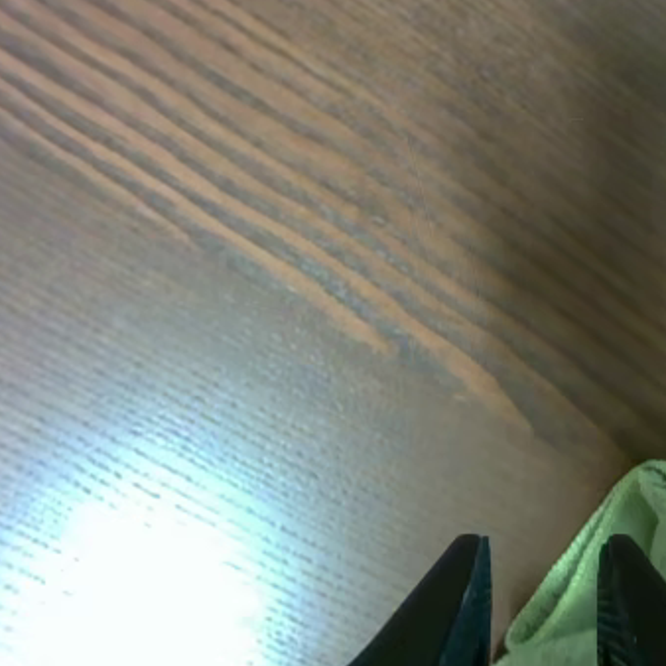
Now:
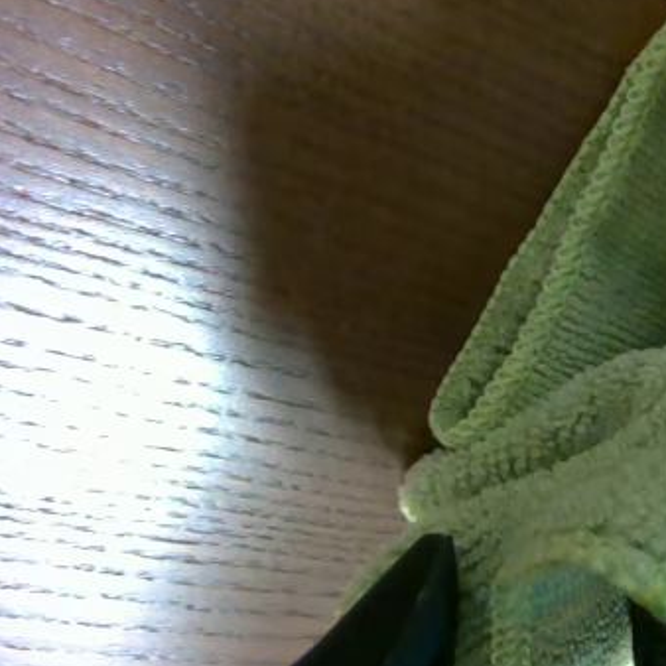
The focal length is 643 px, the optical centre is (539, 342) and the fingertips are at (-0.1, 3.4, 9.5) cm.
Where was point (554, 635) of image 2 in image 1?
out of view
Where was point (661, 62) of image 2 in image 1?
[622, 490]
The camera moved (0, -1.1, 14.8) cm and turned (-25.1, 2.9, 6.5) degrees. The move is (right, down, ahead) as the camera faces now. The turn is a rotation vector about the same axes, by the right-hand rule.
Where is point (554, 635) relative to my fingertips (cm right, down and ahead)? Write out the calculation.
Match in image 1: out of view, so can't triangulate
Depth ≈ 7.9 cm
Right of the camera = (x − centre x) × depth ÷ focal length = (554 − 539) × 7.9 ÷ 643 = 0.2 cm
Down from the camera = (y − centre y) × depth ÷ focal length = (635 − 342) × 7.9 ÷ 643 = 3.6 cm
Offset = (right, down, depth) − fingertips = (0.2, 3.6, 7.9) − (-0.1, 3.4, 9.5) = (0.3, 0.2, -1.6) cm
If I closed now, would that point be between the fingertips? yes
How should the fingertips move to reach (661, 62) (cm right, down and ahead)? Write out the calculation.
Match in image 1: (622, 490)
Lens distortion: small
Without the rotation = (622, 490) rotated by (25.1, -2.9, -6.5) degrees = (589, 196)
Parallax in y = 196 − 62 = 134 px
Pixels from centre = 196 − 342 = -146 px
Depth = (focal length × move down − pixels from centre × move ahead) ÷ parallax = (643 × (-1.1) − (-146) × 14.8) ÷ 134 = (-707.3 − (-2160.8)) ÷ 134 = 1453.5 ÷ 134 = 10.8 cm
Right of the camera = (x − centre x) × depth ÷ focal length = (661 − 539) × 10.8 ÷ 643 = 2.0 cm
Down from the camera = (y − centre y) × depth ÷ focal length = (62 − 342) × 10.8 ÷ 643 = -4.7 cm
Offset = (right, down, depth) − fingertips = (2.0, -4.7, 10.8) − (-0.1, 3.4, 9.5) = (2.1, -8.1, 1.3) cm
If I closed now, would that point be between the fingertips? no
